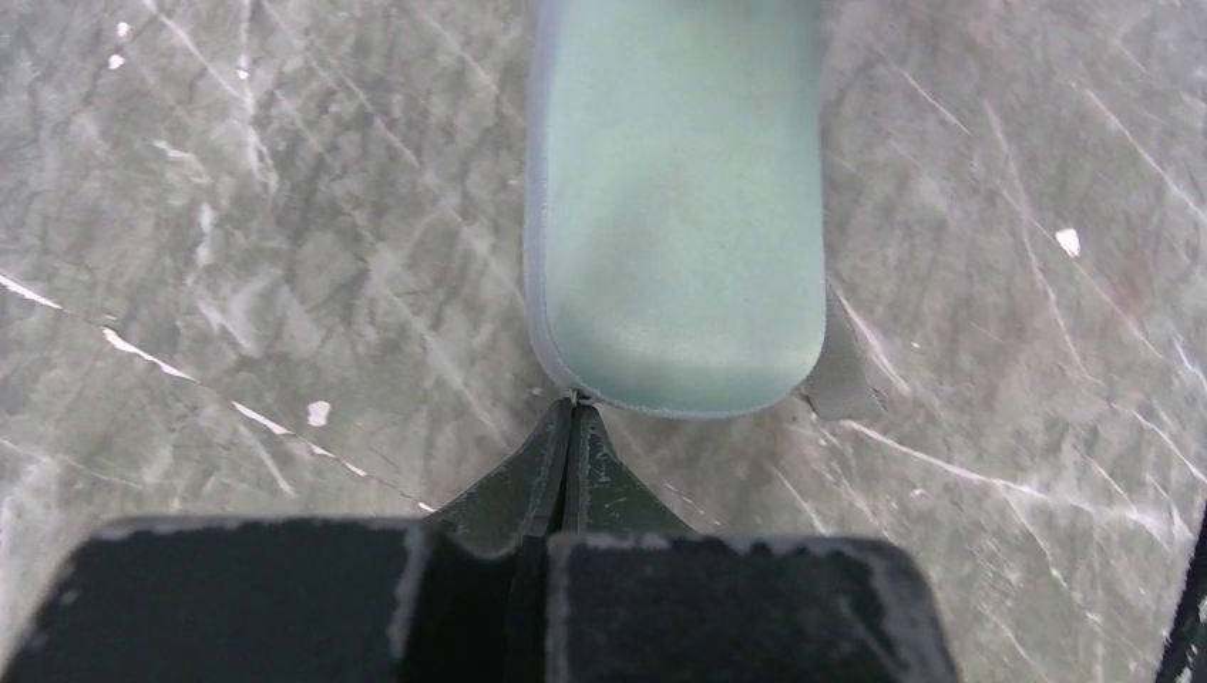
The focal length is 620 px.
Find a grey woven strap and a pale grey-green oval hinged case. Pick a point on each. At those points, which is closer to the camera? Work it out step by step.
Grey woven strap: at (844, 399), depth ≈ 18.7 cm
Pale grey-green oval hinged case: at (685, 323), depth ≈ 12.8 cm
Comparison: 12.8 < 18.7
Closer to the camera: pale grey-green oval hinged case
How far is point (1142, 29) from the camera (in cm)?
22.3
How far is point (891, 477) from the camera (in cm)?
18.5
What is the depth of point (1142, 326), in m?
0.203
